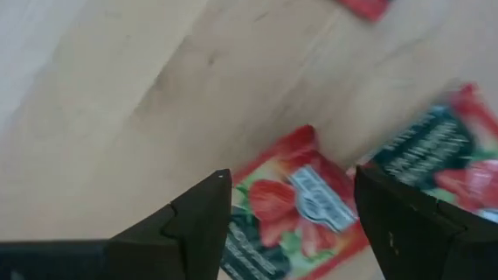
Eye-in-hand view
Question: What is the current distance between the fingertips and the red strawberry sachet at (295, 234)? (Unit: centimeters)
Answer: 2.9 cm

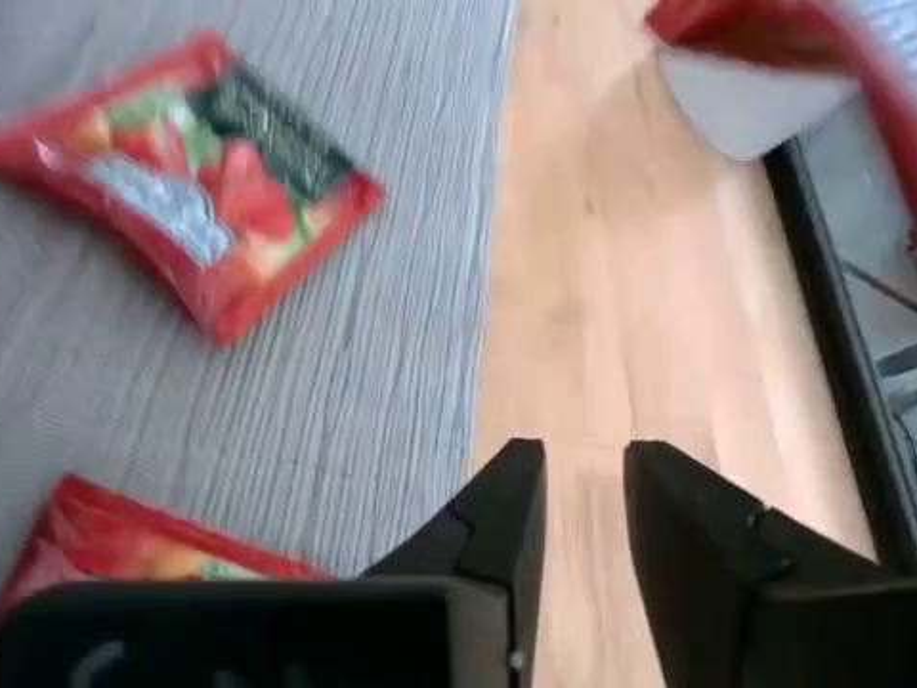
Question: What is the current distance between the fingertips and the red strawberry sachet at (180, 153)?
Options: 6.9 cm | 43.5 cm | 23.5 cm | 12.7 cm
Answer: 12.7 cm

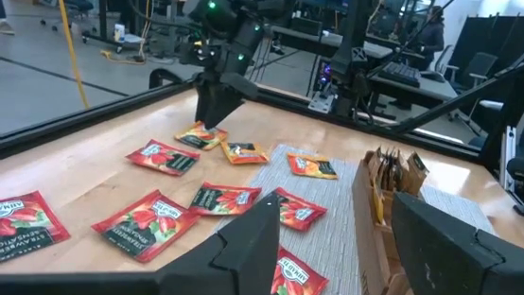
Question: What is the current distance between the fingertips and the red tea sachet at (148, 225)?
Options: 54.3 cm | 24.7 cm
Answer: 24.7 cm

